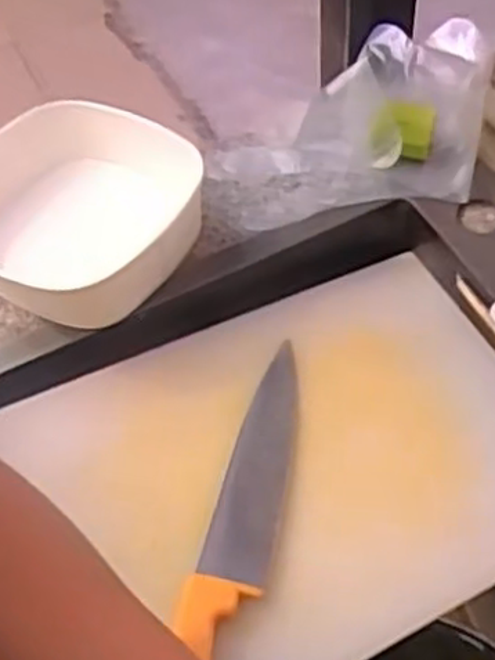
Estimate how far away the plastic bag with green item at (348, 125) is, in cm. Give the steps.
Endpoints: (206, 161), (482, 119)
Real size ≈ 23.1 cm
Size in pixels = √((482 − 206)² + (161 − 119)²) = 279 px
Focal length ≈ 890 px
Distance = focal length × real size / size in pixels = 890 × 23.1 / 279 = 73.7 cm
